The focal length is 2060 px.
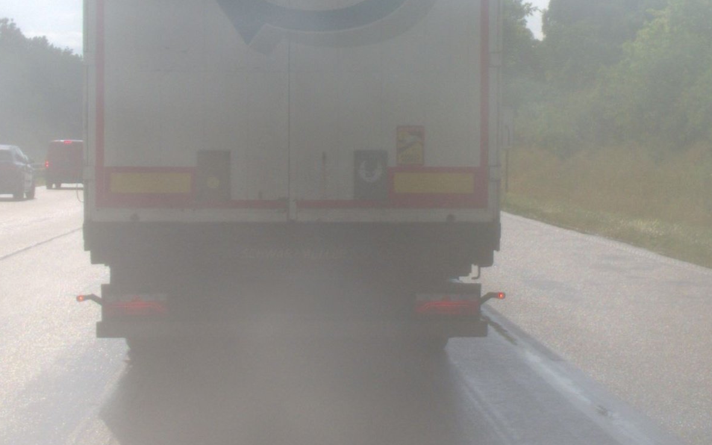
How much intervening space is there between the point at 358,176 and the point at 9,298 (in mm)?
2231

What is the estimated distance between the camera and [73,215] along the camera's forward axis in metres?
12.3

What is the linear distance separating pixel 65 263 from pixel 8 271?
0.34 metres

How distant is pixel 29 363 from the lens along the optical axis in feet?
39.8

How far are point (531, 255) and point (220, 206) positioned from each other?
6.15ft

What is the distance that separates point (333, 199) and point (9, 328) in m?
2.11

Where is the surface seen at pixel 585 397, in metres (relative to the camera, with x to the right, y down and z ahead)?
(1.42, 1.07, 12.79)

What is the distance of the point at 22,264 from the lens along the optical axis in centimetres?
1209

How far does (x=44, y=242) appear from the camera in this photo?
12.2 m

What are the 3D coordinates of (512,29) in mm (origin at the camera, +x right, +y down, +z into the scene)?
(942, -1153, 12405)

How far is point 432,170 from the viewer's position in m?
12.4

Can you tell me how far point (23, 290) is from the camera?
39.7ft

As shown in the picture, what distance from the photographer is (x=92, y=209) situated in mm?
12525

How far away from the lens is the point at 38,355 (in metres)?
12.1

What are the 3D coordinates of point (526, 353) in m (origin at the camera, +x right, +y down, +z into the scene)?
(1.02, 0.78, 12.33)

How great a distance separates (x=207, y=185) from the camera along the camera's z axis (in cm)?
1226

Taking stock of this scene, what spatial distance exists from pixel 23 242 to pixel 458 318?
266 centimetres
